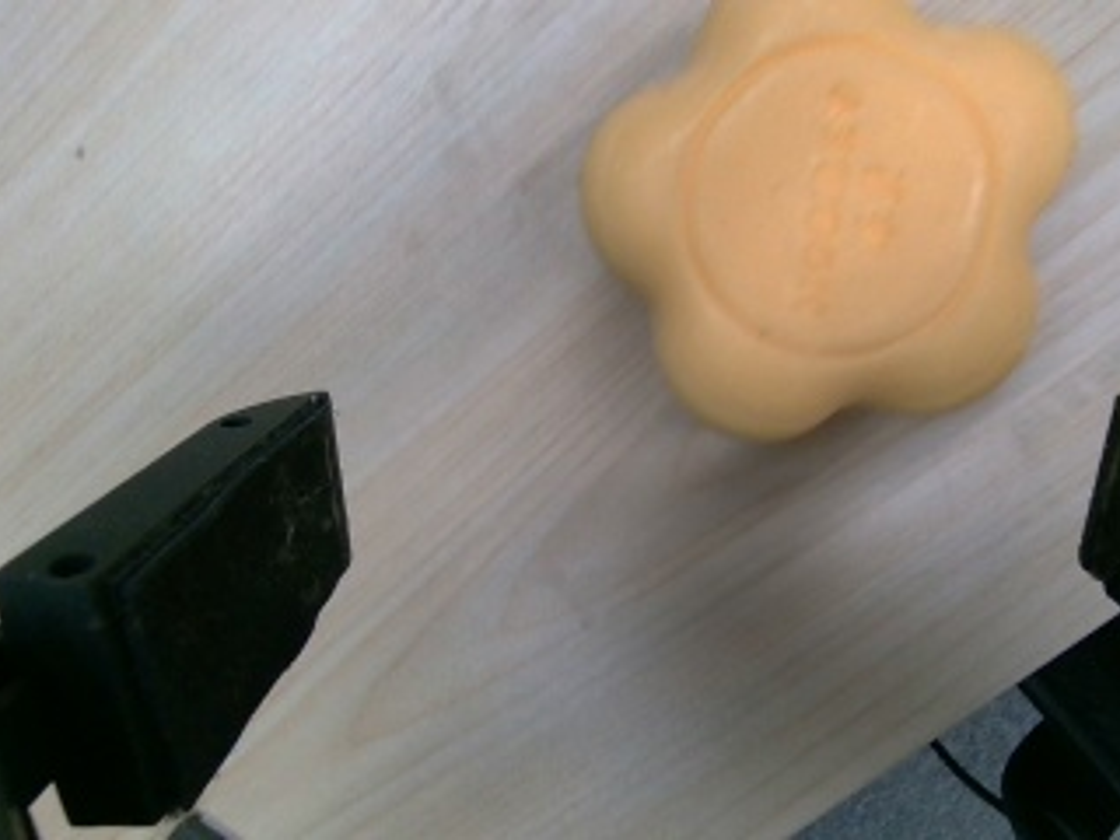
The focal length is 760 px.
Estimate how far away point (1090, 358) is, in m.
0.131
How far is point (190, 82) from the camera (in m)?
0.130
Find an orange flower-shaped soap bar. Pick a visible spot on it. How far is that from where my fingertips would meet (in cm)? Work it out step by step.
Where the fingertips would meet: pixel (729, 434), depth ≈ 11.2 cm
Orange flower-shaped soap bar: pixel (824, 183), depth ≈ 9.3 cm
Ahead = object depth − fingertip depth = 9.3 − 11.2 = -1.9 cm
Right of the fingertips ≈ 1.0 cm
Down from the fingertips ≈ -3.1 cm
Straight-line distance = √(ahead² + right² + down²) = √((-1.9)² + 1.0² + (-3.1)²) = 3.8 cm
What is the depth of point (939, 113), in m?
0.091
